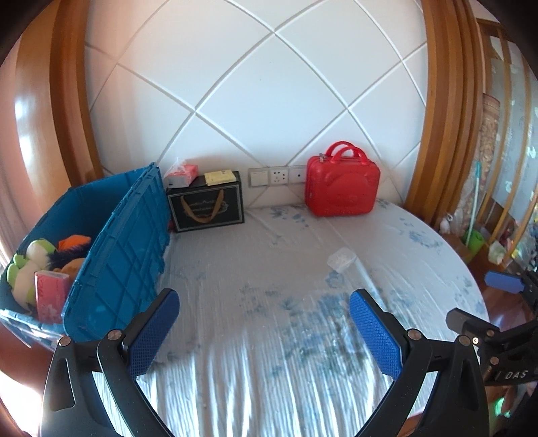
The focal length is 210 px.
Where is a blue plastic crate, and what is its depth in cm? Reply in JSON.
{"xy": [121, 248], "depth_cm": 31.8}
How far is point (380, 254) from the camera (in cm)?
64.9
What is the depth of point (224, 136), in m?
0.718
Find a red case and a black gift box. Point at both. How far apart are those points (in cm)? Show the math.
Red case: pixel (341, 187), depth ≈ 72.5 cm
Black gift box: pixel (206, 207), depth ≈ 73.7 cm
Gap in the image plane ≈ 50.8 cm
Depth gap = 73.7 - 72.5 = 1.2 cm
Total distance = sqrt(gap in the image plane^2 + depth gap^2) = sqrt(50.8^2 + 1.2^2) = 50.8 cm
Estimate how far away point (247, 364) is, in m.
0.391
